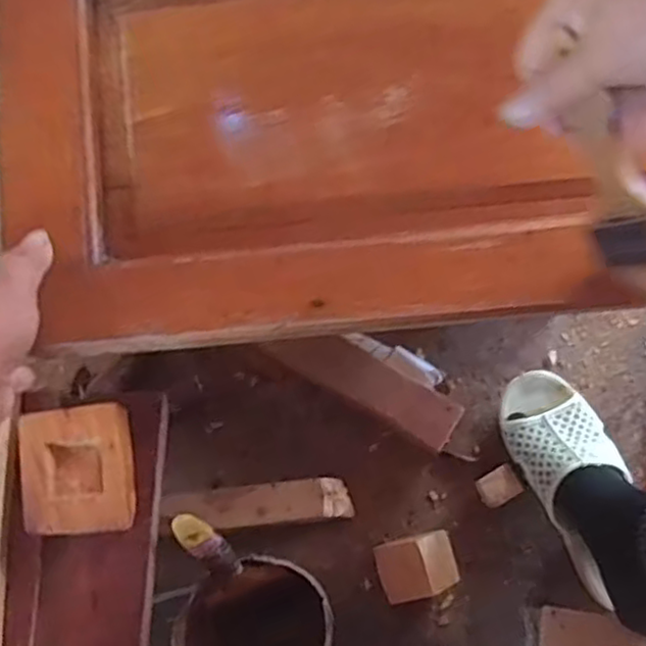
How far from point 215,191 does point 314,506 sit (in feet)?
0.908

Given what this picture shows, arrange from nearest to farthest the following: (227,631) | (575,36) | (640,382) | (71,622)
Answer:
(575,36), (71,622), (227,631), (640,382)

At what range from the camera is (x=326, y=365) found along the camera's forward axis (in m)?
0.650

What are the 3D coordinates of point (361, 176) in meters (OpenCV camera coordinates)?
(0.029, -0.098, 0.510)

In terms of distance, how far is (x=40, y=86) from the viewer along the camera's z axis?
526 millimetres

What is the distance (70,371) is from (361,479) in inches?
11.70

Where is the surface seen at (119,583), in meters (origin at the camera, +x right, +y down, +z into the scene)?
(-0.137, 0.178, 0.463)

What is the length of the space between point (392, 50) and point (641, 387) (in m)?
0.392

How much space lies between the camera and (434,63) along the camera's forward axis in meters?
0.516

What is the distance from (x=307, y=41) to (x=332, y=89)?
37 mm

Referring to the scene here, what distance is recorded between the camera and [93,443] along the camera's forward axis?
473 mm

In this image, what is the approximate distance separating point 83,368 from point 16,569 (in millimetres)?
242

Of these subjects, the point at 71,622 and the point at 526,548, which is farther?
the point at 526,548

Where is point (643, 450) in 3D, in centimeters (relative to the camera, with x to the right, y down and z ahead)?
(31.1, 12.4, 64.8)

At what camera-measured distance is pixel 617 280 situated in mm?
443

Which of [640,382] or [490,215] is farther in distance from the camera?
[640,382]

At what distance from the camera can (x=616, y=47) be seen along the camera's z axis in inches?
12.78

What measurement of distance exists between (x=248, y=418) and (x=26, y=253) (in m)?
0.310

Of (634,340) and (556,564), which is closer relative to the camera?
(556,564)

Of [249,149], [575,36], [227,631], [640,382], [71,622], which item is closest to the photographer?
[575,36]

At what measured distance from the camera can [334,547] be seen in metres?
0.627

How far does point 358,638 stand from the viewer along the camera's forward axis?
603 mm

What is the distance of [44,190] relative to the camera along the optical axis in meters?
0.503
